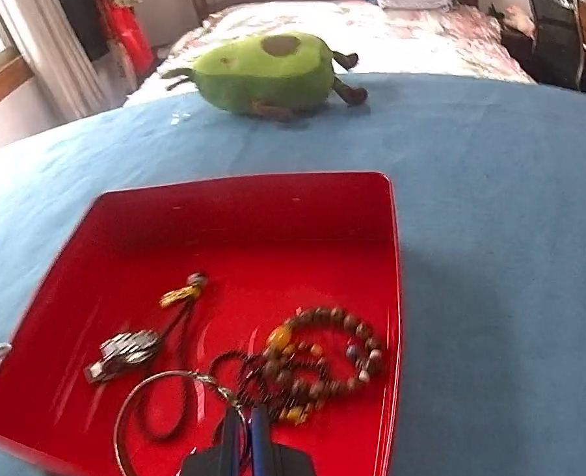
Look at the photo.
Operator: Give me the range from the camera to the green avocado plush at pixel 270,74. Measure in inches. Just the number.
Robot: 18
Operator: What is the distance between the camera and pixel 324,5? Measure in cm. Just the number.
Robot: 205
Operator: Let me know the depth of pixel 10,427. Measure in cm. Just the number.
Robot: 20
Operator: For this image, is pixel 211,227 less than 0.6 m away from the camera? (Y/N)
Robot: Y
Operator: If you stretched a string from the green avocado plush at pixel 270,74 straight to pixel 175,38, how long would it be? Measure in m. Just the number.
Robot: 2.53
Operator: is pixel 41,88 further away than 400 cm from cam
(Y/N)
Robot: N
